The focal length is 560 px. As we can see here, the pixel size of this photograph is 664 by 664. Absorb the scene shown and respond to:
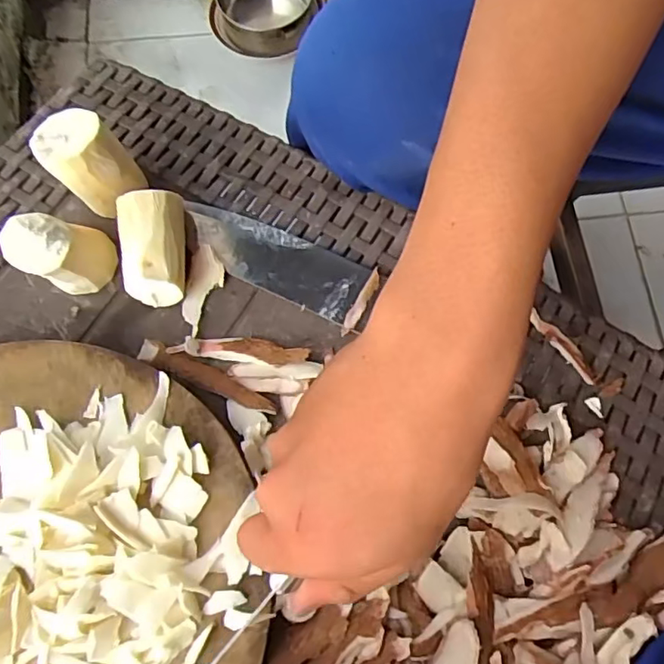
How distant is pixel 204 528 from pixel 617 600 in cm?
19.4

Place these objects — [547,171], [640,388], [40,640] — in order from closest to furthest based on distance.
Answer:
[547,171] → [40,640] → [640,388]

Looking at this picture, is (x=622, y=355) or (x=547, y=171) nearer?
(x=547, y=171)

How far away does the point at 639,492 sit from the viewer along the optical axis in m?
0.29

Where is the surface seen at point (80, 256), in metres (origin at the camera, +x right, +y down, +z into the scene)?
(-0.131, -0.039, 0.293)

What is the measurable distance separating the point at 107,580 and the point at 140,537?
0.84 inches

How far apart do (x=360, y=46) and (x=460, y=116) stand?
0.302 ft

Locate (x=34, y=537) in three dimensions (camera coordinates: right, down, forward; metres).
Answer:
(-0.133, 0.092, 0.252)

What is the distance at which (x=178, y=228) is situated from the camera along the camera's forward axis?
0.30m

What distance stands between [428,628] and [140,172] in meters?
0.28

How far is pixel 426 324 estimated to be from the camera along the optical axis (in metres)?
0.18

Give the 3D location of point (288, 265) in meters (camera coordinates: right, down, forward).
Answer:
(-0.025, -0.038, 0.322)

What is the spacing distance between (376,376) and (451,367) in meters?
0.03

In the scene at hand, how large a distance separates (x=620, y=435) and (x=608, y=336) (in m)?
0.05

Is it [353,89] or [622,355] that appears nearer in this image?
[353,89]

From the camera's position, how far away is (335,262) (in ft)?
1.06

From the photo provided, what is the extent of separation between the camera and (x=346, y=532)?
19.2cm

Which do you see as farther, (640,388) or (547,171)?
(640,388)

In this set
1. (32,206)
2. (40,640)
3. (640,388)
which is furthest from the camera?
(32,206)

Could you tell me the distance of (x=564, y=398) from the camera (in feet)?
0.98

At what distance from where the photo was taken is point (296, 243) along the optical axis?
12.83 inches

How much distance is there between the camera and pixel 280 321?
314 mm

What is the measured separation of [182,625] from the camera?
0.25 metres
